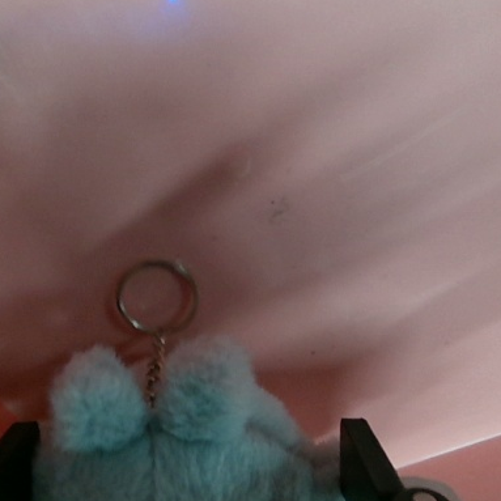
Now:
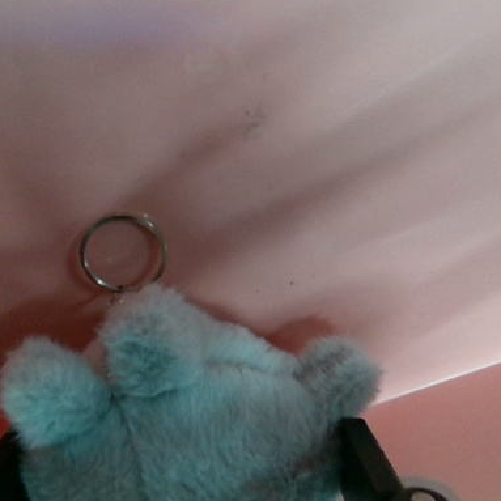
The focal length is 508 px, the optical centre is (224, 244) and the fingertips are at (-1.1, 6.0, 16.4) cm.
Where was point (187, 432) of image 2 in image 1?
[207, 485]
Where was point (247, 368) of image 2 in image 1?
[276, 442]
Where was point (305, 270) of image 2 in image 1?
[325, 340]
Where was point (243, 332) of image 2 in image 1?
[280, 406]
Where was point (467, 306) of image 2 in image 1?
[482, 374]
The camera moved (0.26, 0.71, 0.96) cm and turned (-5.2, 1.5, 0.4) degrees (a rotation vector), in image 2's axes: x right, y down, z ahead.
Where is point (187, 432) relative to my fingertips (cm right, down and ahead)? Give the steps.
Same point in image 1: (207, 485)
Lens distortion: small
With the camera's turn undone = (207, 485) rotated by (5.2, -1.5, -0.4) degrees = (196, 431)
Shift in x = 196 - 187 = 9 px, too small to triangulate
Estimated depth ≈ 13.8 cm
Right of the camera = (x - centre x) * depth / focal length = (187 - 224) * 13.8 / 508 = -1.0 cm
Down from the camera = (y - centre y) * depth / focal length = (432 - 244) * 13.8 / 508 = 5.1 cm
From the fingertips = (right, down, depth) - fingertips = (-1.0, 5.1, 13.8) - (-1.1, 6.0, 16.4) = (0.1, -0.9, -2.6) cm
Would closing now pinch that exact spot? maybe
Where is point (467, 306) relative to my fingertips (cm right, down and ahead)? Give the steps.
Same point in image 1: (482, 374)
Lens distortion: small
With the camera's turn undone = (482, 374) rotated by (5.2, -1.5, -0.4) degrees = (462, 323)
Shift in y = 323 - 306 = 17 px
Pixels from centre = 323 - 244 = 79 px
Depth = (focal length * move down - pixels from centre * move ahead) / shift = (508 * 0.71 - 79 * 0.96) / 17 = (360.68 - 75.84) / 17 = 284.84 / 17 = 16.8 cm
Right of the camera = (x - centre x) * depth / focal length = (467 - 224) * 16.8 / 508 = 8.0 cm
Down from the camera = (y - centre y) * depth / focal length = (306 - 244) * 16.8 / 508 = 2.1 cm
From the fingertips = (right, down, depth) - fingertips = (8.0, 2.1, 16.8) - (-1.1, 6.0, 16.4) = (9.1, -3.9, 0.4) cm
Would closing now pinch that exact spot? no
